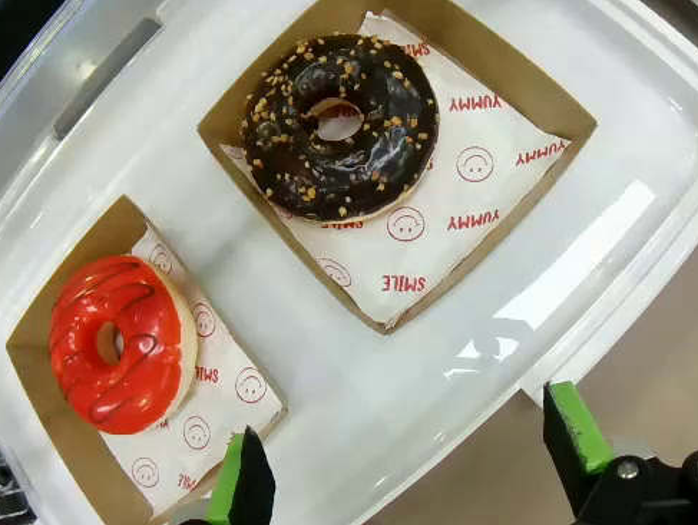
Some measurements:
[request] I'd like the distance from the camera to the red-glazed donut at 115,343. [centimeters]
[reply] Maybe 24.9 centimeters.
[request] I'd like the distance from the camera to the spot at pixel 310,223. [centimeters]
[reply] Maybe 25.2 centimeters.
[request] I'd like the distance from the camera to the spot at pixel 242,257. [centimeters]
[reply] Maybe 25.9 centimeters.
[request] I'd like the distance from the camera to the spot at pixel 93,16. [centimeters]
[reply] Maybe 26.0 centimeters.
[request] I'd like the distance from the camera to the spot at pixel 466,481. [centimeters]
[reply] Maybe 23.0 centimeters.
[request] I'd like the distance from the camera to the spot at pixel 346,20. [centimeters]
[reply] Maybe 24.7 centimeters.
